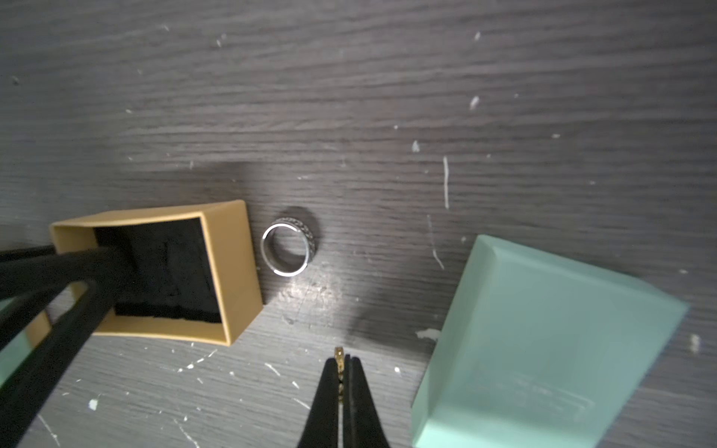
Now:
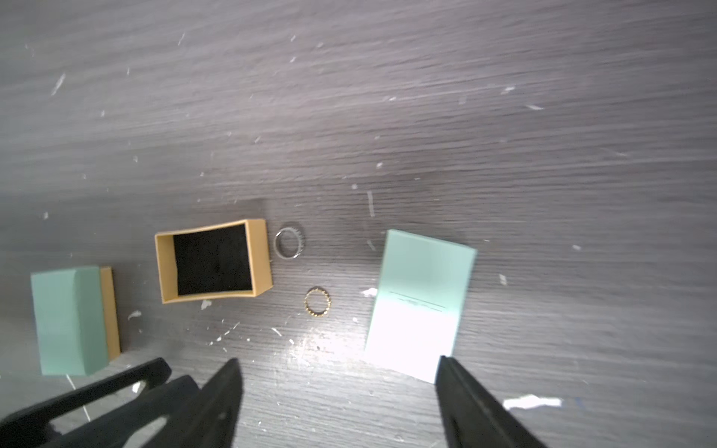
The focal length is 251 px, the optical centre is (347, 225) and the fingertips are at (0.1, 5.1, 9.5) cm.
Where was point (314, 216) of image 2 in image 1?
[335, 200]
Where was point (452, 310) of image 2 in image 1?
[603, 408]
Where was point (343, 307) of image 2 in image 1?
[378, 349]
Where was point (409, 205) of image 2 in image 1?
[528, 191]
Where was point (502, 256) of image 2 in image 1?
[705, 303]
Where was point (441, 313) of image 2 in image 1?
[578, 411]
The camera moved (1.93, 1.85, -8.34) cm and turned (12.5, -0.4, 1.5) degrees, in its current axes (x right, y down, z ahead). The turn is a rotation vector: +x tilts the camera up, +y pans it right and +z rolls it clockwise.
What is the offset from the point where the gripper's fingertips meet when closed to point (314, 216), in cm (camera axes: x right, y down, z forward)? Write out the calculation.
In image 1: (335, 200)
Lens distortion: small
Without the rotation = (335, 200) rotated by (-12.5, 0.4, -1.5) degrees = (337, 255)
Parallax in y = 255 − 216 = 39 px
Pixels from centre = 255 − 225 = 30 px
Depth = (focal length × move down − pixels from centre × move ahead) / parallax = (251 × 1.85 − 30 × (-8.34)) / 39 = (464.35 − (-250.2)) / 39 = 714.55 / 39 = 18.3 cm
Right of the camera = (x − centre x) × depth / focal length = (314 − 347) × 18.3 / 251 = -2.4 cm
Down from the camera = (y − centre y) × depth / focal length = (216 − 225) × 18.3 / 251 = -0.7 cm
From the fingertips = (right, down, depth) − fingertips = (-2.4, -0.7, 18.3) − (0.1, 5.1, 9.5) = (-2.5, -5.8, 8.8) cm
Would the fingertips close on that exact spot? no
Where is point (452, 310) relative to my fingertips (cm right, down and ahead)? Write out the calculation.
In image 1: (603, 408)
Lens distortion: small
Without the rotation = (603, 408) rotated by (-12.5, 0.4, -1.5) degrees = (670, 503)
Parallax in x = 670 − 452 = 218 px
Pixels from centre = 670 − 347 = 323 px
Depth = (focal length × move right − pixels from centre × move ahead) / parallax = (251 × 1.93 − 323 × (-8.34)) / 218 = (484.43 − (-2693.82)) / 218 = 3178.25 / 218 = 14.6 cm
Right of the camera ≈ 6.1 cm
Down from the camera ≈ 4.6 cm
From the fingertips = (right, down, depth) − fingertips = (6.1, 4.6, 14.6) − (0.1, 5.1, 9.5) = (6.0, -0.5, 5.1) cm
Would the fingertips close on that exact spot? no
